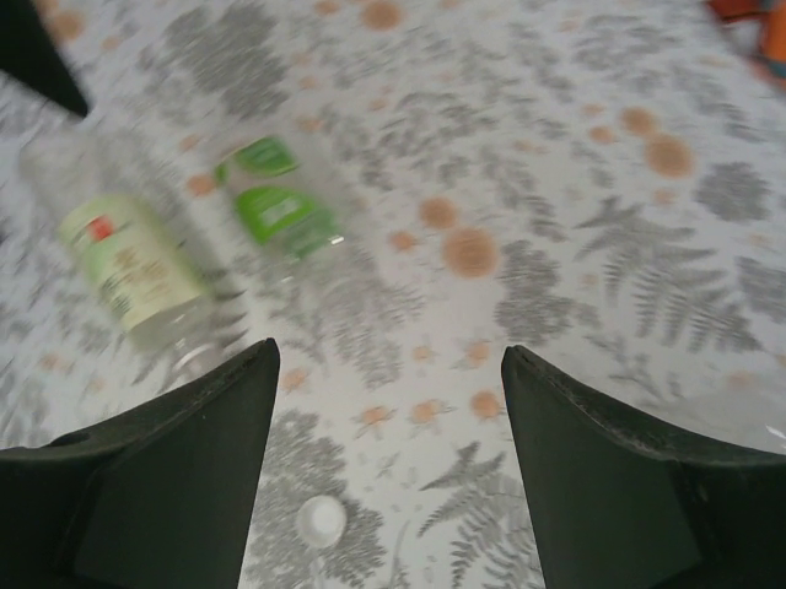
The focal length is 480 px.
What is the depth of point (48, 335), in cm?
35.6
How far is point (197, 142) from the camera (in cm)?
41.4
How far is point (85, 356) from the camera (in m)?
0.35
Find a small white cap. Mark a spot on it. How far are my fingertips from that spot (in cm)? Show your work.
Where the fingertips would meet: at (389, 354), depth ≈ 14.9 cm
Small white cap: at (322, 522), depth ≈ 31.2 cm
Ahead = object depth - fingertip depth = 31.2 - 14.9 = 16.3 cm
Right of the fingertips ≈ -4.6 cm
Down from the fingertips ≈ 13.0 cm
Straight-line distance = sqrt(ahead^2 + right^2 + down^2) = sqrt(16.3^2 + (-4.6)^2 + 13.0^2) = 21.4 cm
